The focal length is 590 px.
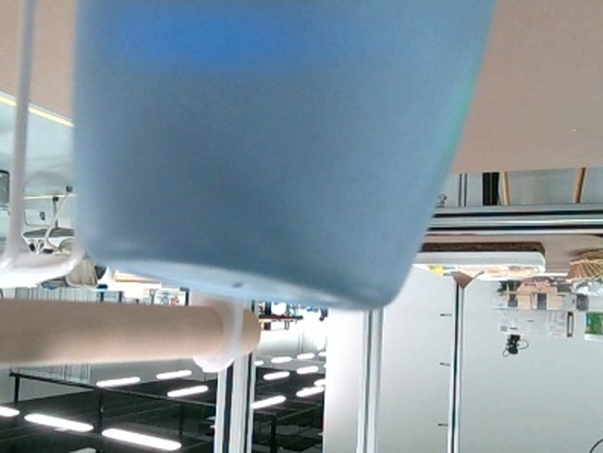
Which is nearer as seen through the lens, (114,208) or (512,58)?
(114,208)

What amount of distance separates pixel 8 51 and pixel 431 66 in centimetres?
37.0

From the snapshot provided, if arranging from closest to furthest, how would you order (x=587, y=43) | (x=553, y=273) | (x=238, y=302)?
(x=238, y=302), (x=587, y=43), (x=553, y=273)

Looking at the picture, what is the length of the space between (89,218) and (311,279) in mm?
41

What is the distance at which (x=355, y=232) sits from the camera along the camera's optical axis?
0.10 m

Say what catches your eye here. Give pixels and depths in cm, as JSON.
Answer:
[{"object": "rack", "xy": [0, 327], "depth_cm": 11.6}, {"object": "light-blue cup", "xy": [282, 90], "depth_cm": 9.8}]

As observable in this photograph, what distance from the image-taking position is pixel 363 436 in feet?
4.35

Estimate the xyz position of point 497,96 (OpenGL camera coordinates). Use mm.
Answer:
(149, 98, -468)

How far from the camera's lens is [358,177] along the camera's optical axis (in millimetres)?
101

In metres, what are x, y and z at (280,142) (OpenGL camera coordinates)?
(-0.003, 0.014, -0.097)

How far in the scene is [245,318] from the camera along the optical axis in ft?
0.58

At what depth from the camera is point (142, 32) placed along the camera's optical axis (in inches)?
4.00

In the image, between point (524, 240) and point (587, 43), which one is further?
point (524, 240)

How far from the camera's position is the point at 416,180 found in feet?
0.35

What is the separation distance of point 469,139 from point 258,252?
524 mm

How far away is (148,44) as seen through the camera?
101mm

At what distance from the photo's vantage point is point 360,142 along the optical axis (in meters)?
0.10

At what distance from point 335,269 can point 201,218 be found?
0.02m
